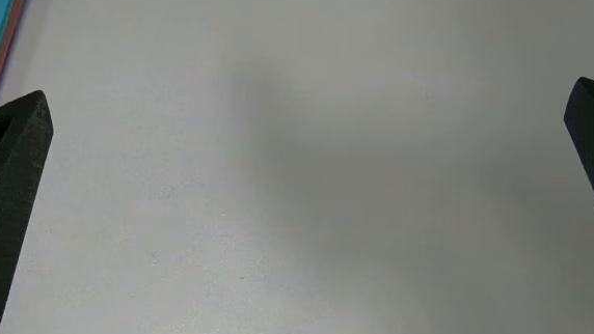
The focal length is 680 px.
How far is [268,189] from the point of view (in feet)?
0.747

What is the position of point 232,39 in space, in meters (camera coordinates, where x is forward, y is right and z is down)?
(0.232, -0.023, -0.044)

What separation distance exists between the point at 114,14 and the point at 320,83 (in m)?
0.078

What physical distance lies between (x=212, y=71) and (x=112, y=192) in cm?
5.4

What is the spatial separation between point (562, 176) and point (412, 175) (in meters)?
0.047

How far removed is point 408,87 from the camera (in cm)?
22.7

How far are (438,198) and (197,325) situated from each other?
90 millimetres

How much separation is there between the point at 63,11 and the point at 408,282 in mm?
153

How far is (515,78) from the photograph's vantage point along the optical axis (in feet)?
0.737

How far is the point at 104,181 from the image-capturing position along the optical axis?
0.762 ft

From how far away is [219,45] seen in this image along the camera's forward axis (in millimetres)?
232

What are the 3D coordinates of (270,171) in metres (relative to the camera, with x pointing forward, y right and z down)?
(0.228, -0.009, 0.001)

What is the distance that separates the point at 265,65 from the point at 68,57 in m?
0.071

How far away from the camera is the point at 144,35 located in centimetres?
23.5

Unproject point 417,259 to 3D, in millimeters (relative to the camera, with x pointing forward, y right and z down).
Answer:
(222, 39, 30)

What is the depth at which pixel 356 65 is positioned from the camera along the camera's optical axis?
22.8 cm

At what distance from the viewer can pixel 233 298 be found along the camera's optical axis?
22.6cm

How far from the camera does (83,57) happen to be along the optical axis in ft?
0.775
